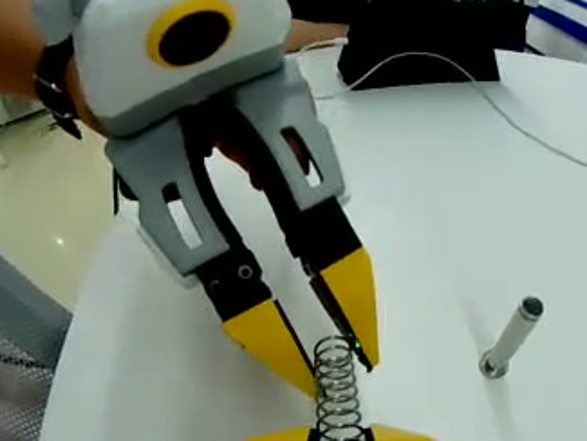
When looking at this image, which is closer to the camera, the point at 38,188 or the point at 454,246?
the point at 454,246

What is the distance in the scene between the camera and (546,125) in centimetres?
36.6

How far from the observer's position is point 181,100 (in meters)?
0.13

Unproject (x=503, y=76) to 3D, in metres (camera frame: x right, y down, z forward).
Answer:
(0.305, -0.223, 0.479)

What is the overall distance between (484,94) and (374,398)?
41.3 centimetres

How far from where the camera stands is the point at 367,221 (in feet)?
0.88

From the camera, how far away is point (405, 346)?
7.58 inches

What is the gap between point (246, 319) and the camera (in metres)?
0.13

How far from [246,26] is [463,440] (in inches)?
7.74

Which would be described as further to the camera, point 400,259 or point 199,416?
point 400,259

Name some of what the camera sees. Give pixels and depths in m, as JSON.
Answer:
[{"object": "table", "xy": [434, 190], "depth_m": 0.289}, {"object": "spring", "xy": [338, 398], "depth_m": 0.129}]

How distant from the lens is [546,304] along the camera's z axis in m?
0.20

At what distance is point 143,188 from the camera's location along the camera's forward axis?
13.5 centimetres

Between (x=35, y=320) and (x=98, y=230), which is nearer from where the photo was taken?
(x=35, y=320)

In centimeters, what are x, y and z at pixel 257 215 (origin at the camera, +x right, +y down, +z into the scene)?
(-2.7, -0.4, 28.6)

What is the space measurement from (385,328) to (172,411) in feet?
0.42

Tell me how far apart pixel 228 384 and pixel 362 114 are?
310 millimetres

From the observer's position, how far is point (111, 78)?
102 millimetres
